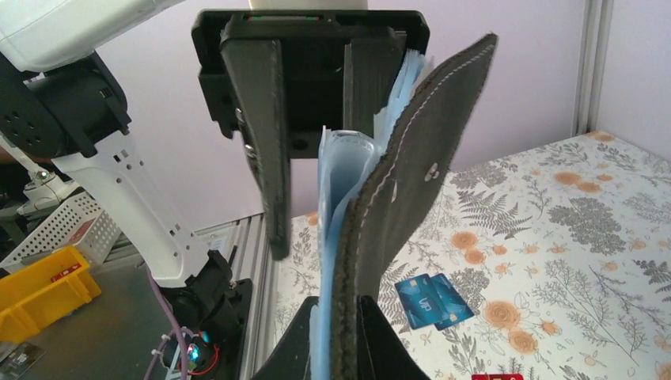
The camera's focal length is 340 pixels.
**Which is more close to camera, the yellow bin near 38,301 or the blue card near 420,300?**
blue card

